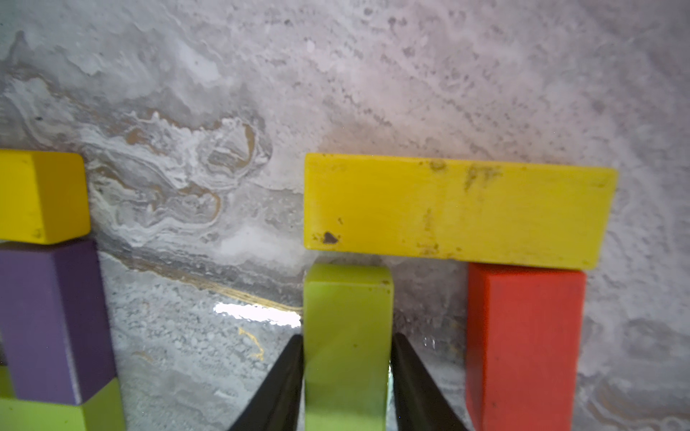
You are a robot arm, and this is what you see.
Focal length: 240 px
The left/right displacement of the red block at (523, 336) relative to the tool tip is 5.6 cm right.
Depth aside, aligning with the long scuffed yellow block at (456, 209) needs a move of 3.2 cm right and 5.6 cm up.
